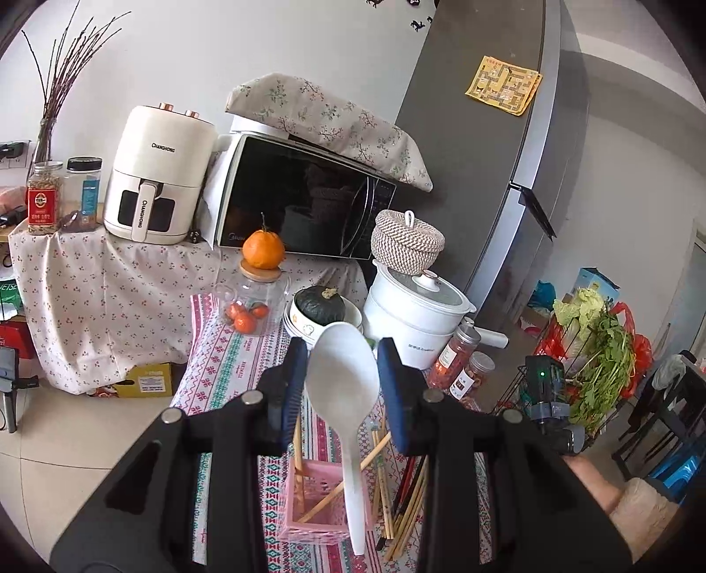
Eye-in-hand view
[INFO] closest between the surface at [407, 283] and the surface at [357, 97]: The surface at [407, 283].
[INFO] foreground pick, the surface at [347, 68] vs the surface at [269, 326]: The surface at [269, 326].
[INFO] measured distance the surface at [347, 68] to the surface at [258, 324]: 88.9 centimetres.
[INFO] the surface at [188, 195] distance from viewpoint: 51.0 centimetres.
[INFO] the surface at [258, 324] distance from viewpoint: 53.6 centimetres.
[INFO] the surface at [278, 287] range from camera: 52.6 centimetres.
